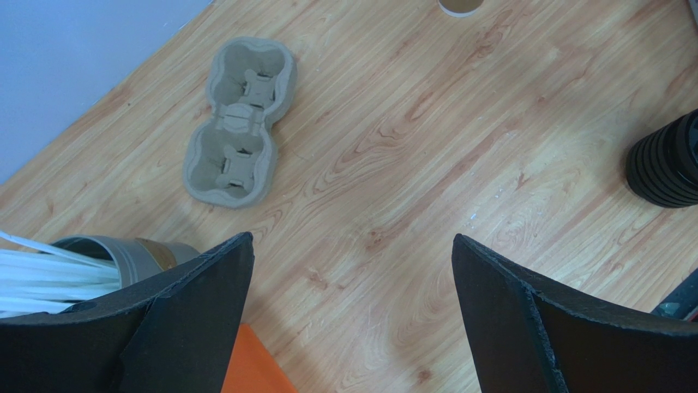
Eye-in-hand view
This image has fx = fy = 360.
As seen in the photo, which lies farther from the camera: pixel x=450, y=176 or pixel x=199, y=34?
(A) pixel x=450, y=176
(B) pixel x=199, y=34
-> B
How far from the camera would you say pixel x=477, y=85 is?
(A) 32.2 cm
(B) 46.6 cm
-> B
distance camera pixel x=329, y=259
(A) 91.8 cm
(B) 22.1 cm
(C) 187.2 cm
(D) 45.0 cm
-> D
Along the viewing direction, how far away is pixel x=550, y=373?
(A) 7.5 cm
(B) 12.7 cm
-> A
